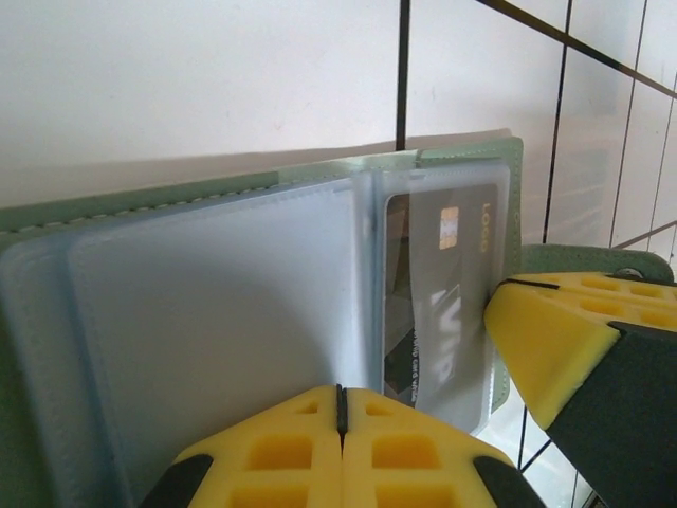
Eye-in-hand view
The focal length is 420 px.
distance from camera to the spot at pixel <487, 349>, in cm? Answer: 14.5
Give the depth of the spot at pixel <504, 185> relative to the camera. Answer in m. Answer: 0.133
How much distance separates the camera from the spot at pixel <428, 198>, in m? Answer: 0.107
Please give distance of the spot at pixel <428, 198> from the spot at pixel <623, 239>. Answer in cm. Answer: 22.9
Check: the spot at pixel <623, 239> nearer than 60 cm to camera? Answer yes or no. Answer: yes
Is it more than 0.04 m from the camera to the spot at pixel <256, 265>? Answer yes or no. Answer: yes
